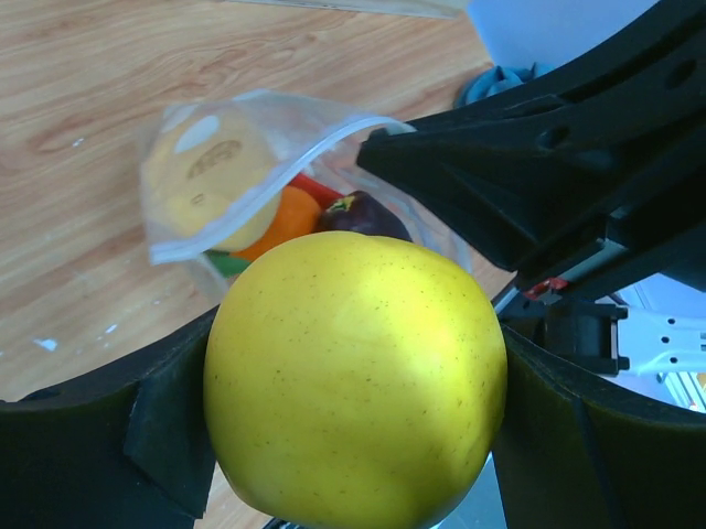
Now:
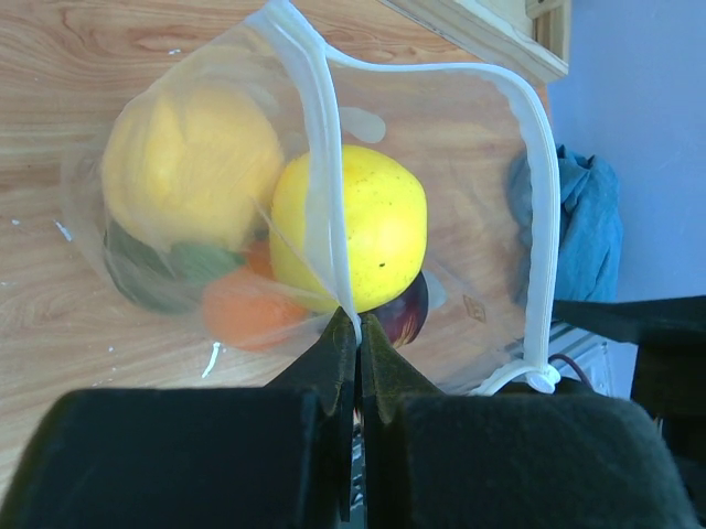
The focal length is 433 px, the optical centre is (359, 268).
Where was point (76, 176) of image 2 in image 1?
[35, 293]
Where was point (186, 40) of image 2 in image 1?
[85, 126]
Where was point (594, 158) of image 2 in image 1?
[535, 66]
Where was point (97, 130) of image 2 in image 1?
[37, 244]
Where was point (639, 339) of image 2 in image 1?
moved
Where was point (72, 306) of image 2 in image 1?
hidden
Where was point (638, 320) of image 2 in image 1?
moved
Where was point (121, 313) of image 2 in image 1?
hidden
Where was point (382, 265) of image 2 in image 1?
moved
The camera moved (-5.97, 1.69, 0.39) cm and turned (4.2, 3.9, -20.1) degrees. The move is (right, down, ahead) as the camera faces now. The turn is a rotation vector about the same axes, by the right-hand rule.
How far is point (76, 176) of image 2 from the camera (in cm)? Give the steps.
Match in image 1: (35, 293)
Lens distortion: small
With the camera's turn undone = (35, 293) rotated by (-4.2, -3.9, 20.1) degrees = (-6, 202)
Disparity in x = -6 - 76 = -82 px
Pixels from centre = -6 - 359 = -365 px
Depth = (focal length * move right - pixels from centre * move ahead) / disparity = (433 * (-5.97) - (-365) * 0.39) / (-82) = (-2585.01 - (-142.35)) / (-82) = -2442.66 / (-82) = 29.8 cm
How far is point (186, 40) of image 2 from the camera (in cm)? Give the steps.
Match in image 1: (85, 126)
Lens distortion: small
With the camera's turn undone = (85, 126) rotated by (-4.2, -3.9, 20.1) degrees = (113, 64)
Disparity in x = 113 - 186 = -73 px
Pixels from centre = 113 - 359 = -246 px
Depth = (focal length * move right - pixels from centre * move ahead) / disparity = (433 * (-5.97) - (-246) * 0.39) / (-73) = (-2585.01 - (-95.94)) / (-73) = -2489.07 / (-73) = 34.1 cm
